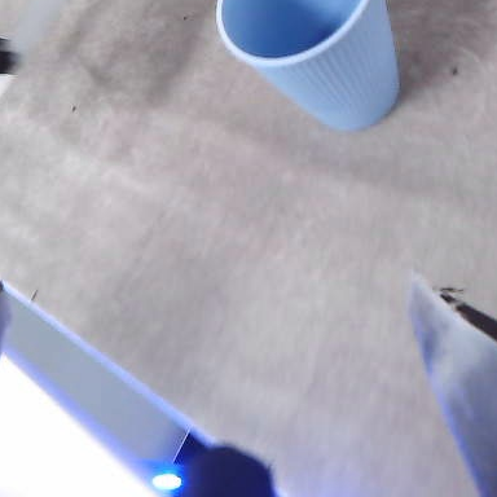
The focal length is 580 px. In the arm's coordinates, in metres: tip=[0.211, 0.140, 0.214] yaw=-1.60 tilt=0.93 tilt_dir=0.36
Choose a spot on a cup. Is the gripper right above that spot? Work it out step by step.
Cup: at (300, 8)
Spot straight below the gripper: (390, 401)
Gap right in the picture ≈ -0.013 m
Gap up in the picture ≈ 0.214 m
Picture right, in the arm's axes = (cos(yaw), sin(yaw)) = (cos(-1.60), sin(-1.60)) = (-0.029, -1.000)
Picture up, in the arm's axes = (-sin(yaw), cos(yaw)) = (1.000, -0.029)
Move = gap right * picture right + gap up * picture up = -0.013 * (-0.029, -1.000) + 0.214 * (1.000, -0.029) = (0.214, 0.007) m
New position = tip + move = (0.211, 0.140) + (0.214, 0.007) = (0.425, 0.147) m
Distance to move = sqrt(0.214^2 + 0.007^2) = 0.214 m
Lined up (within 0.02 m)? 0.214 >= 0.02, so no
